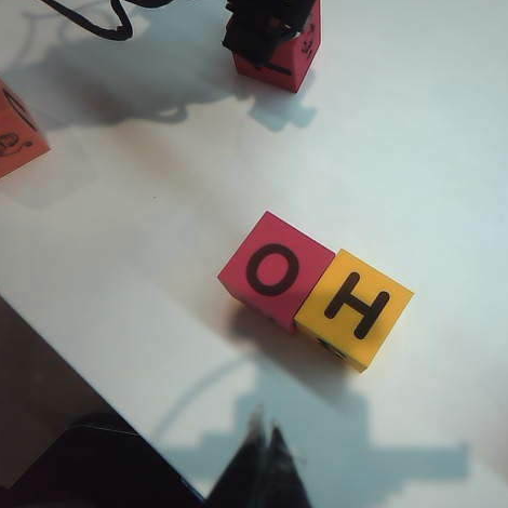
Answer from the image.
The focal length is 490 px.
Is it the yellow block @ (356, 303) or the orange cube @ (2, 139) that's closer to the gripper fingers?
That would be the yellow block.
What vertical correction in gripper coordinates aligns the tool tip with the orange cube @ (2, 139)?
Go 32 mm down.
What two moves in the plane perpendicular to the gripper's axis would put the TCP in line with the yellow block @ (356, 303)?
You'd move 30 mm right and 91 mm down.
